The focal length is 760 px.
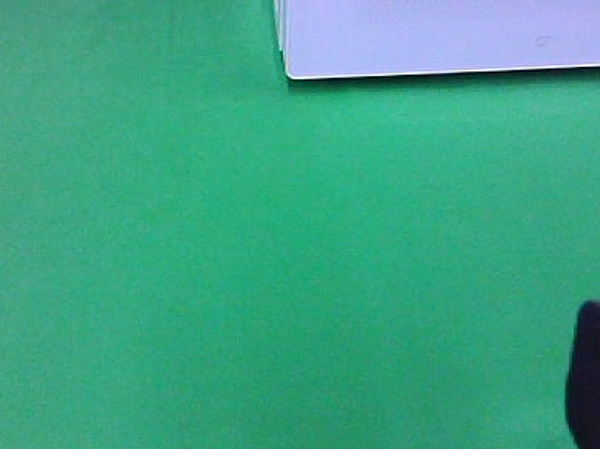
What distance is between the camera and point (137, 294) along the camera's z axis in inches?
17.00

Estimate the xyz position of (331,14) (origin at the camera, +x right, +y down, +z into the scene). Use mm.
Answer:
(21, -134, 483)

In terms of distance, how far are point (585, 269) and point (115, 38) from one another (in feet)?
1.228

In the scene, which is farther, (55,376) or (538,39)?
(538,39)

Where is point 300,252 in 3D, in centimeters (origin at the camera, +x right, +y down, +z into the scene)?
(0.0, 1.6, 45.0)

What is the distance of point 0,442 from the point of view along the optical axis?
14.88 inches

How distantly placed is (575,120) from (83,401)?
1.169ft

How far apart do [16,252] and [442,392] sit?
25.3cm

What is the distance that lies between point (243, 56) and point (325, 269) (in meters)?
0.204

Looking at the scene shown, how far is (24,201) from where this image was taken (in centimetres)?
47.7

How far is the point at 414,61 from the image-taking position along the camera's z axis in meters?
0.525

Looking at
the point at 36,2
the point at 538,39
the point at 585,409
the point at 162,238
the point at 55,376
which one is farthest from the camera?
the point at 36,2

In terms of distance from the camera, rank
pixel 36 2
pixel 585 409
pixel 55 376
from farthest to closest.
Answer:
pixel 36 2, pixel 55 376, pixel 585 409

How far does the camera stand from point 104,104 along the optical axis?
1.752 feet

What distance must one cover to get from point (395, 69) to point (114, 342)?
0.264m

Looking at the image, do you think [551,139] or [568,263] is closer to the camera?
[568,263]

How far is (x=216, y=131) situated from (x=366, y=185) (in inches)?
4.34

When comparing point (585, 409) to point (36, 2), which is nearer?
point (585, 409)

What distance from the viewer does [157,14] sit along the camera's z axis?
0.602m

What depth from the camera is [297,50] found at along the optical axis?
507 mm

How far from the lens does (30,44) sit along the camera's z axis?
0.579 metres

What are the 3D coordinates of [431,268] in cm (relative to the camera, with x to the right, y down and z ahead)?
(7.4, 2.4, 44.3)

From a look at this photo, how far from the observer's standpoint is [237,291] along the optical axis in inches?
17.05
